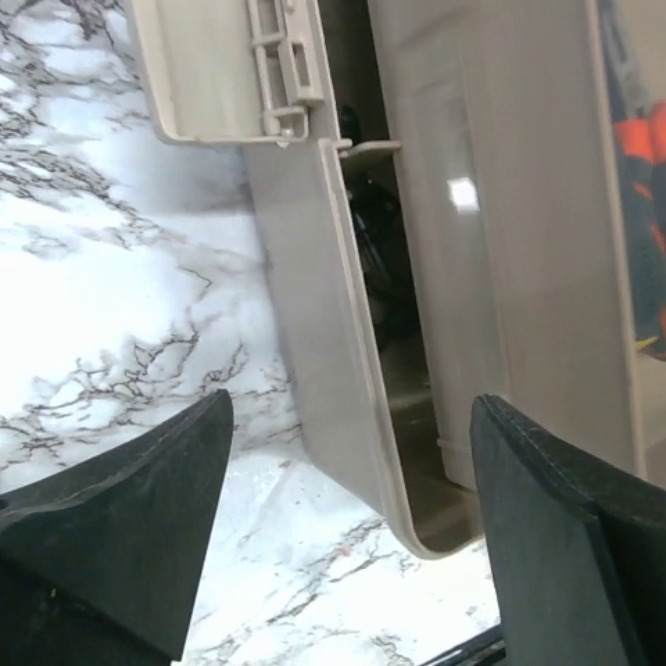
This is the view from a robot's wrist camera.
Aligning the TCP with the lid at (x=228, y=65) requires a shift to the left.
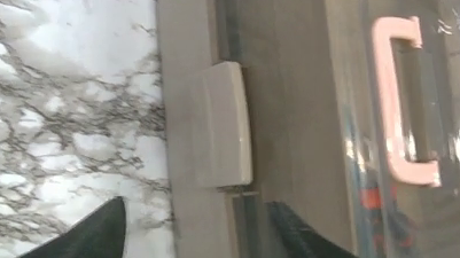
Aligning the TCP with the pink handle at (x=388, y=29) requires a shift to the right.
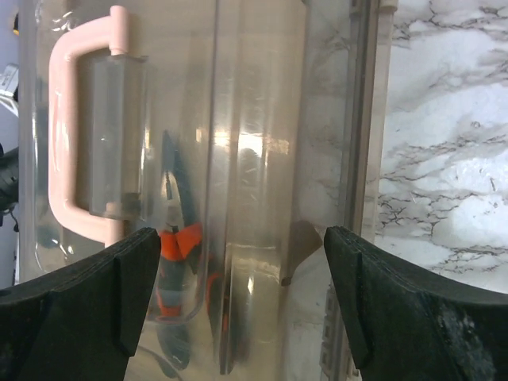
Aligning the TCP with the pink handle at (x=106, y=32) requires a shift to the left.
